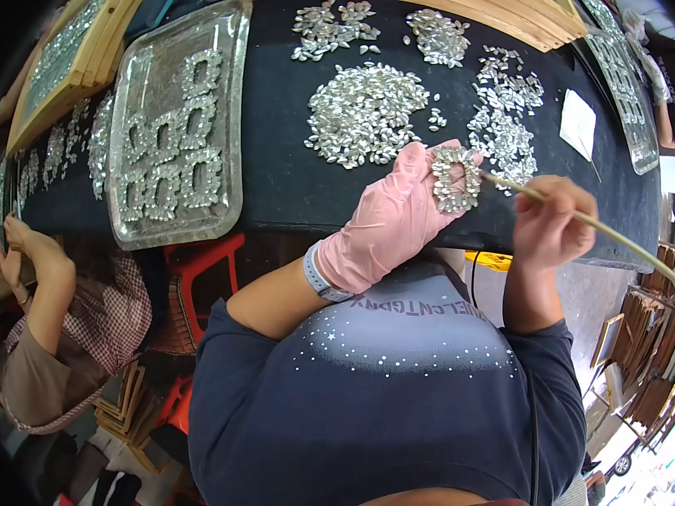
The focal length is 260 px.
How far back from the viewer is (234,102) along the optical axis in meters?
0.206

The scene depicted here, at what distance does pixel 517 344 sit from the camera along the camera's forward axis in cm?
23.9

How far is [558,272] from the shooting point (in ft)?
3.290

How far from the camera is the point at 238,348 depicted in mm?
248

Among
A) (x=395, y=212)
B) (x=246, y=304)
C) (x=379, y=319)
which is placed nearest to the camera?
(x=395, y=212)

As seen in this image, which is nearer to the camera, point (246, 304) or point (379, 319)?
point (379, 319)

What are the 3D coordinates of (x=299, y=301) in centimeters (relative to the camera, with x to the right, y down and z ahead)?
(-3.9, 4.9, 26.0)

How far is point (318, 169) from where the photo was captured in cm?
24.1

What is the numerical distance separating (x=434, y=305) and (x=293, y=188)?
18.2 cm

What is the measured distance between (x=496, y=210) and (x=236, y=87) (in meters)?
0.302

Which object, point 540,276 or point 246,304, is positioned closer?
point 540,276

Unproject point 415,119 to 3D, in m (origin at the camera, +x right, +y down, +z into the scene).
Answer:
(0.076, -0.137, 0.228)

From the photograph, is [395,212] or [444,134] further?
[444,134]

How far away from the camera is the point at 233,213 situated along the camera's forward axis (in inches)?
9.07

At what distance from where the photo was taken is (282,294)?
262mm

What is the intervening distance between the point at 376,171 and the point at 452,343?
17.5 centimetres

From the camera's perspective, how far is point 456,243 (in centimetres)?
25.6

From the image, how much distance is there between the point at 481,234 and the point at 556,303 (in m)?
0.147

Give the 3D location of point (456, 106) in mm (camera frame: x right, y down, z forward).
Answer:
(124, -160, 224)

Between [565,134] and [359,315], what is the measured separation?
36.2 cm

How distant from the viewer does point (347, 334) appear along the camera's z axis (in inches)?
8.40

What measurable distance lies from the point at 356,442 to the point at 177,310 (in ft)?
2.020

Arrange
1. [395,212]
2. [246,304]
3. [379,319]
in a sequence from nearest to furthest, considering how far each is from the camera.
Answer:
[395,212], [379,319], [246,304]
